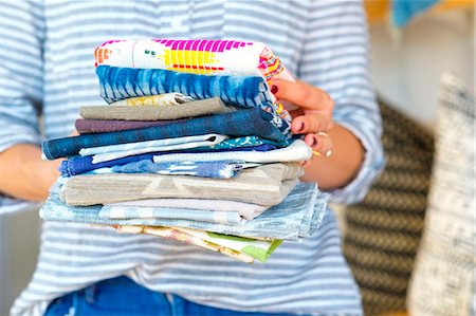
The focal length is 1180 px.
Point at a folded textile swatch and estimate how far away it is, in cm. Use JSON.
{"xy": [255, 228], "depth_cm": 116.2}
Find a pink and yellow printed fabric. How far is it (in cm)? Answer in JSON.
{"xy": [198, 58], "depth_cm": 117.9}
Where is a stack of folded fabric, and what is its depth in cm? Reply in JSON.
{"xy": [188, 149], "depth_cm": 118.1}
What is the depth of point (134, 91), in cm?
120.5
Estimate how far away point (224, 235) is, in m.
1.181
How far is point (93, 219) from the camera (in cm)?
119.8
